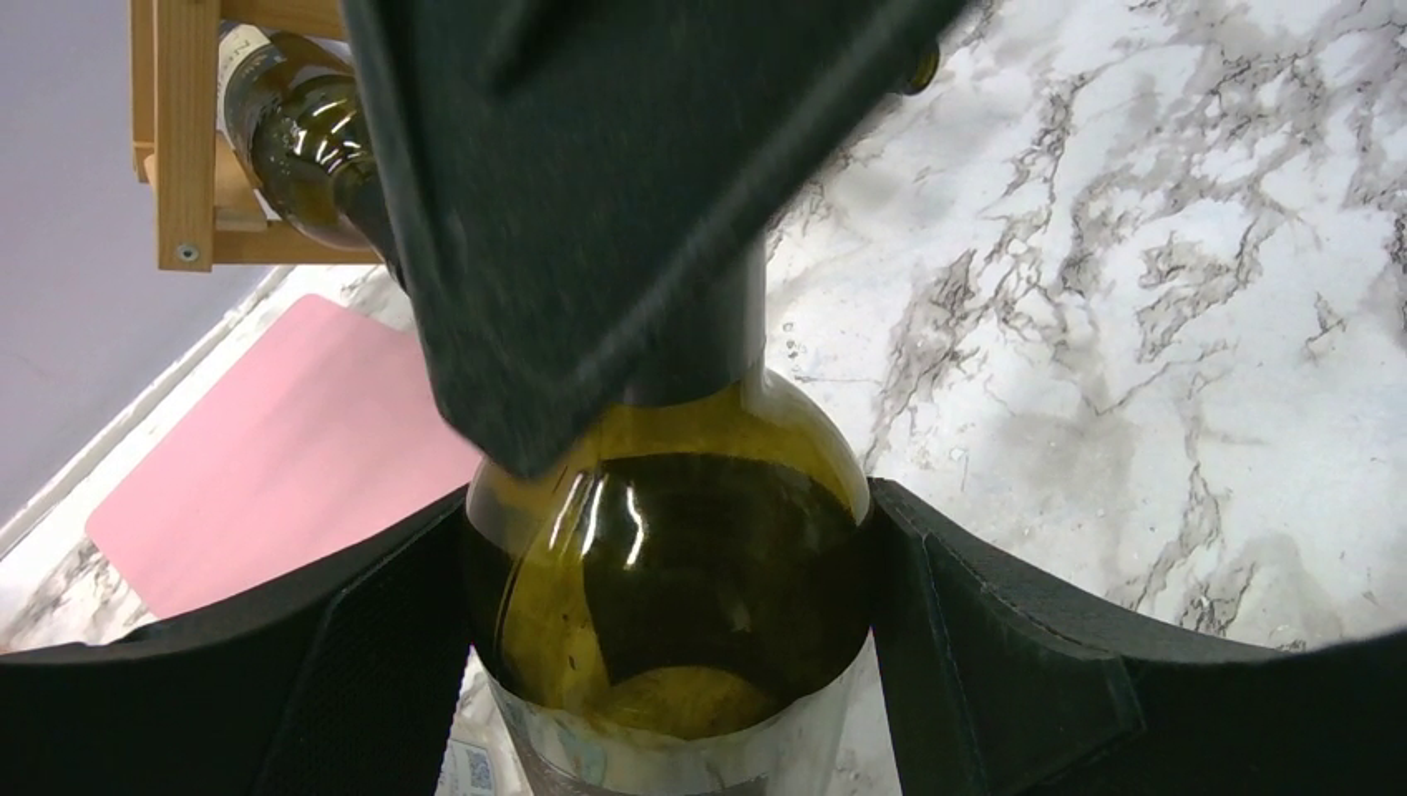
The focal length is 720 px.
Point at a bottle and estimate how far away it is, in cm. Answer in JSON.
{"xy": [671, 563], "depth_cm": 9.6}
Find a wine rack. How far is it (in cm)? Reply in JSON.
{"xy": [218, 231], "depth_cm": 31.4}
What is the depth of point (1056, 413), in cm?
30.5
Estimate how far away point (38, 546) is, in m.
0.491
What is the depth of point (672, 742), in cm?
10.0
